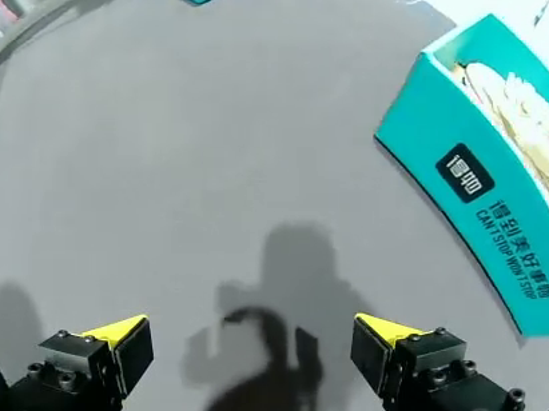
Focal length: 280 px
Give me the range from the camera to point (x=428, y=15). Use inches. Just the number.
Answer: 17.6
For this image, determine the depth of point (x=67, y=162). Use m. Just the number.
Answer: 0.312
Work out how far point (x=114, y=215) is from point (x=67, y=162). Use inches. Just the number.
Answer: 4.9
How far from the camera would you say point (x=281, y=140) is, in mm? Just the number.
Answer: 325
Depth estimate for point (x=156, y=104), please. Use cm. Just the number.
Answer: 34.0
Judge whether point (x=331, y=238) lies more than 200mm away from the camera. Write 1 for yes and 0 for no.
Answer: 1
